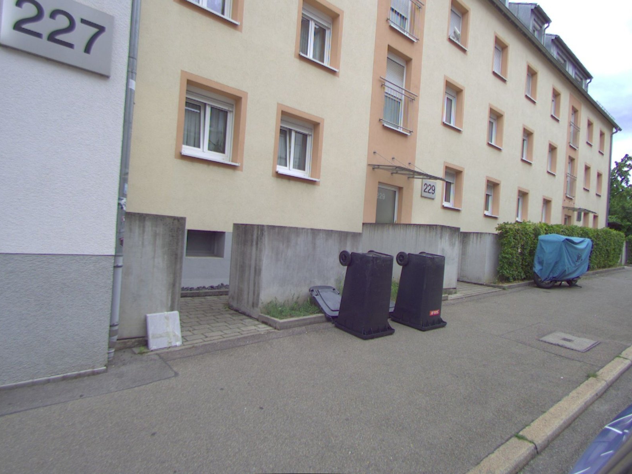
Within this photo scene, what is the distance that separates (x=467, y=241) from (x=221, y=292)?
21.5 ft

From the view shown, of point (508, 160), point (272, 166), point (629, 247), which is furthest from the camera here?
point (629, 247)

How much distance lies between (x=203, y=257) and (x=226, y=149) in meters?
2.13

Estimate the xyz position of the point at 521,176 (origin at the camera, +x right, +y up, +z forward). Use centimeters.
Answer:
(863, 243, 1676)

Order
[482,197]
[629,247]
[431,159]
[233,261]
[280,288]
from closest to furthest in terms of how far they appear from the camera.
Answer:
[280,288]
[233,261]
[431,159]
[482,197]
[629,247]

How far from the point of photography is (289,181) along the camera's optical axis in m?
8.54

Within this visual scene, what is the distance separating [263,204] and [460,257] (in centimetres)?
430

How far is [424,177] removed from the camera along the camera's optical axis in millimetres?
11841

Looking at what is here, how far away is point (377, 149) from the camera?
34.4 ft

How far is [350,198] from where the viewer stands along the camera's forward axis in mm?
9871

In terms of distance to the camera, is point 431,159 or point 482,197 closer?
point 431,159

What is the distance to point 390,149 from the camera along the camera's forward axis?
35.5 ft

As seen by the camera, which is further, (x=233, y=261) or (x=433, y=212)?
(x=433, y=212)

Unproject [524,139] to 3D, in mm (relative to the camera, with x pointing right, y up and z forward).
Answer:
(9388, 4239, 17974)

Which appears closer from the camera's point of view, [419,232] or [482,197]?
[419,232]

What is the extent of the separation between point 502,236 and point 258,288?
291 inches

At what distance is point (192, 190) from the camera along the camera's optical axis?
7.04 metres

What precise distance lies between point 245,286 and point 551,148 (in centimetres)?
1876

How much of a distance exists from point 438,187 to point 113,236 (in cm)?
1086

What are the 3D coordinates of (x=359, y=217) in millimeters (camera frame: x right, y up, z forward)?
(1100, 482, 10087)

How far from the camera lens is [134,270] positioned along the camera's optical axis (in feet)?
13.0

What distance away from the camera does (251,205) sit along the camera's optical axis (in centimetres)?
791

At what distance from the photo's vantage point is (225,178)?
7478 millimetres
